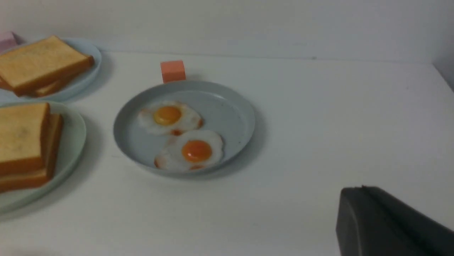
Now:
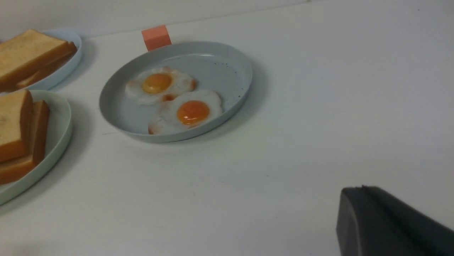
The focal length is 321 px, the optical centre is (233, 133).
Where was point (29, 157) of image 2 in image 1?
[44, 170]
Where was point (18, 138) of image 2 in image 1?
[38, 154]
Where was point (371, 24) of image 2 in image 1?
[366, 93]
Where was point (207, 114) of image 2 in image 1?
[209, 156]
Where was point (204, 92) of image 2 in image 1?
[209, 133]
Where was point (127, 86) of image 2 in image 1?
[140, 113]
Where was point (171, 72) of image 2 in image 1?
[182, 106]
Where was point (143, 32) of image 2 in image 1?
[162, 64]
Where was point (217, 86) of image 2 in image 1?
[222, 129]
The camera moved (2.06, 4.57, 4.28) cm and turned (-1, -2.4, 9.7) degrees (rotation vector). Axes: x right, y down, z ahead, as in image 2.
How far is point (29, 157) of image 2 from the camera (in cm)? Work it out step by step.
Match in image 1: (44, 170)
Lens distortion: small
Without the rotation = (44, 170) rotated by (1, 2.4, -9.7) degrees = (70, 193)
Parallax in x = 70 - 29 = 41 px
Pixels from centre = 70 - 233 = -163 px
Depth = (focal length * move right - pixels from centre * move ahead) / parallax = (321 * 2.06 - (-163) * 4.28) / 41 = (661.26 - (-697.64)) / 41 = 1358.9 / 41 = 33.1 cm
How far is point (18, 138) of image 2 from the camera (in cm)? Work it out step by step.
Match in image 1: (38, 154)
Lens distortion: small
Without the rotation = (38, 154) rotated by (1, 2.4, -9.7) degrees = (62, 179)
Parallax in x = 62 - 18 = 44 px
Pixels from centre = 62 - 233 = -171 px
Depth = (focal length * move right - pixels from centre * move ahead) / parallax = (321 * 2.06 - (-171) * 4.28) / 44 = (661.26 - (-731.88)) / 44 = 1393.14 / 44 = 31.7 cm
